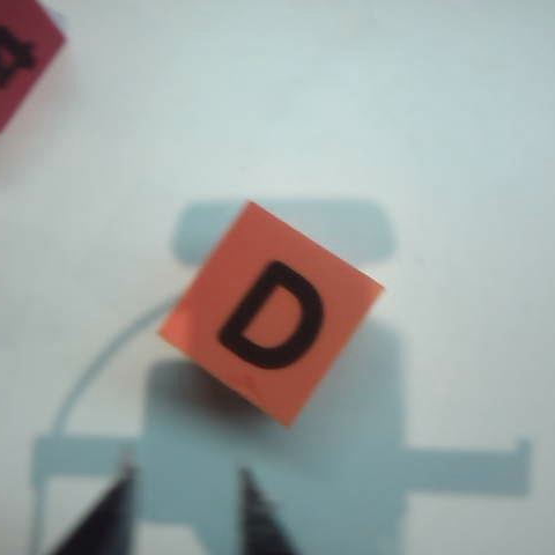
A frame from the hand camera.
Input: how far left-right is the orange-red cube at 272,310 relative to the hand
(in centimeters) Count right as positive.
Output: +1.9
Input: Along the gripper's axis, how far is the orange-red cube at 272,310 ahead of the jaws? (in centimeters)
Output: 6.9
